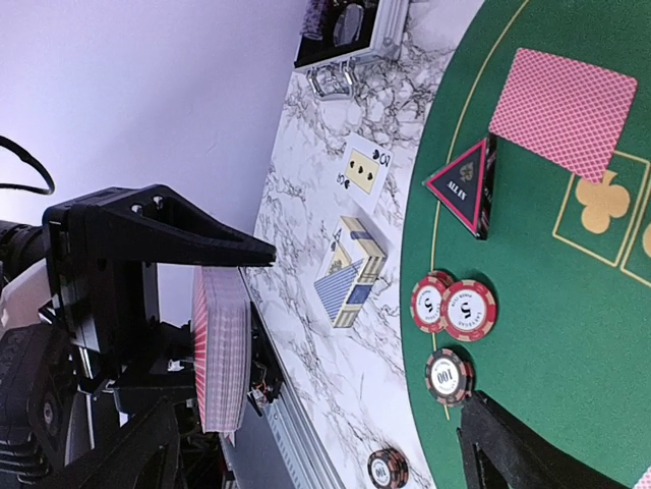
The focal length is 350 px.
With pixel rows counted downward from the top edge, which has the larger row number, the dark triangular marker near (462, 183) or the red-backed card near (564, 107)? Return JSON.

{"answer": "the dark triangular marker"}

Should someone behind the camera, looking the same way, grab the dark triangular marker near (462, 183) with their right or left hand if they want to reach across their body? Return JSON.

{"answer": "left"}

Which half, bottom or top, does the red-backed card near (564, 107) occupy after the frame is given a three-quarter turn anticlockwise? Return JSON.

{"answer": "bottom"}

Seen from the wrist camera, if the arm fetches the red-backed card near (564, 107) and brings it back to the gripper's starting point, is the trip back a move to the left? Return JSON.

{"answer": "yes"}

